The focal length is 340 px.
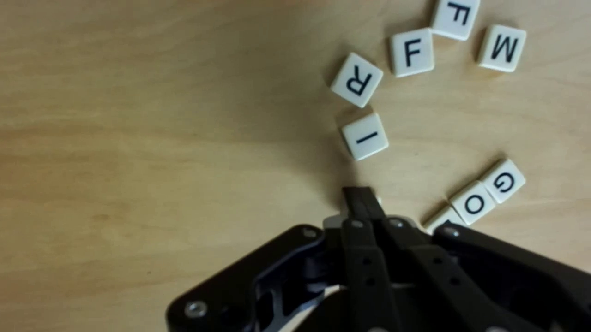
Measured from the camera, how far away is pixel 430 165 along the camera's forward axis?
0.176m

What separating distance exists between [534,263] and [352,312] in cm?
6.6

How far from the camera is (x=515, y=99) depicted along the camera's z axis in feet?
0.561

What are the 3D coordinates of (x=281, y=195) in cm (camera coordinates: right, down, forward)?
(-0.8, 1.4, 17.1)

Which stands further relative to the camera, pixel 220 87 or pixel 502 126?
pixel 502 126

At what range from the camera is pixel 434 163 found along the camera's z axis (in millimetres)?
176

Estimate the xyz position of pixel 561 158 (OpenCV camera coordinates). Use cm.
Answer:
(14.3, -0.5, 18.4)

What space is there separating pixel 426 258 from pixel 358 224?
0.105 ft

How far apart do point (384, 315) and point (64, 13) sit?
0.529 feet

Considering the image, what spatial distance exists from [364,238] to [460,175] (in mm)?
92

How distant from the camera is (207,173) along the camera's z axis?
0.163 metres

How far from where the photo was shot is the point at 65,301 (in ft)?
0.571

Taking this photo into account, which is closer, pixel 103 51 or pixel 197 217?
pixel 103 51

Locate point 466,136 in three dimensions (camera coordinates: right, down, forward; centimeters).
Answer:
(8.6, -1.6, 17.4)

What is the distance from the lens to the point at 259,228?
0.573 feet

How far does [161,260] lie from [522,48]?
0.204 meters

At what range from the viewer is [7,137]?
149mm

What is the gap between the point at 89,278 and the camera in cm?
17.2

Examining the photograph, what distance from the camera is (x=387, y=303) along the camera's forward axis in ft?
0.258

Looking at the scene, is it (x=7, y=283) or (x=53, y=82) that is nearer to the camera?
(x=53, y=82)

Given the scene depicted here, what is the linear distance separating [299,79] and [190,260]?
0.107m
